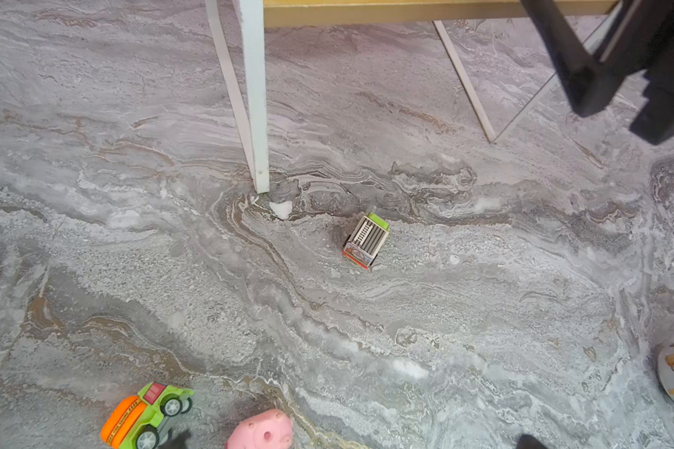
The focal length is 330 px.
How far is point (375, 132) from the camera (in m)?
0.370
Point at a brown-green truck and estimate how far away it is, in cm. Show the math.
Position in the image: (366, 241)
Opposite edges: (353, 261), (381, 218)
Size in the image = √((381 − 353)² + (261 − 218)²) = 51 px
Real size ≈ 4.4 cm
Distance = focal length × real size ÷ size in the image = 330 × 4.4 ÷ 51 = 28.5 cm
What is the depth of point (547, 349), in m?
0.334
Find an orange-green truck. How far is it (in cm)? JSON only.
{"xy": [147, 420], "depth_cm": 21.8}
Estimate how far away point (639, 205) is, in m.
0.432
